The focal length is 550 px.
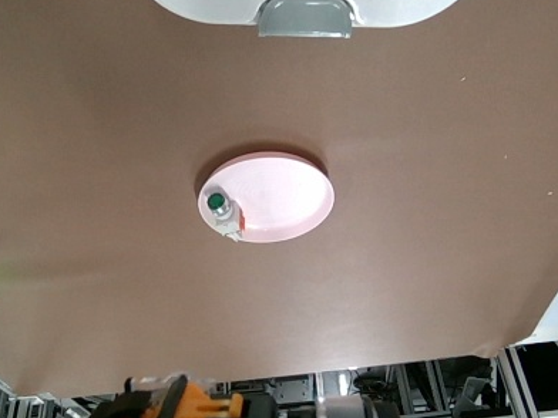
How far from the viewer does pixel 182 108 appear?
2.060ft

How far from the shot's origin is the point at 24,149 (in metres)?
0.660

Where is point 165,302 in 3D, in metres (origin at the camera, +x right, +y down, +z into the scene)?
(-0.201, 0.166, 0.973)

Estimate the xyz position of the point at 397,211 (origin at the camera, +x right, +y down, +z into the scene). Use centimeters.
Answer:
(17.4, 0.4, 81.0)

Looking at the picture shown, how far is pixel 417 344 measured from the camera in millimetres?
1203

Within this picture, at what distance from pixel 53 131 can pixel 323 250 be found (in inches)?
17.24

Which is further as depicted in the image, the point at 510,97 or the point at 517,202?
the point at 517,202

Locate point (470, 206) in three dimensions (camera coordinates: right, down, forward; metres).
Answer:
(0.284, -0.003, 0.817)

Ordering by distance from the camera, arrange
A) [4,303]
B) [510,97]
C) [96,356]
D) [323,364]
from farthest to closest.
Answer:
[323,364] → [96,356] → [4,303] → [510,97]

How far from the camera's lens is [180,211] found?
30.45 inches

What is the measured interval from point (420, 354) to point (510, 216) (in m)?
0.518

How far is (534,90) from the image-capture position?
2.115ft

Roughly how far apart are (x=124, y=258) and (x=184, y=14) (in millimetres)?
556

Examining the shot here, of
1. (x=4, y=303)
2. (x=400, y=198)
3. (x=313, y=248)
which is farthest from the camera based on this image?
(x=4, y=303)

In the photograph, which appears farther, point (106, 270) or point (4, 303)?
point (4, 303)

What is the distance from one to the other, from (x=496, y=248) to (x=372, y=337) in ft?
1.183

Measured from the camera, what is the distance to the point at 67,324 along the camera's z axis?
101.4cm

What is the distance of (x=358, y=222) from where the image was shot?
32.52 inches

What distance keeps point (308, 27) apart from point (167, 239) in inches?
20.15

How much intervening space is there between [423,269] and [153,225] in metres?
0.463

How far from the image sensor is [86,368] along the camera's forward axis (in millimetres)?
1180

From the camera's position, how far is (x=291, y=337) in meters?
1.129

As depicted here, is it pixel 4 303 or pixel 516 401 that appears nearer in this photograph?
pixel 4 303
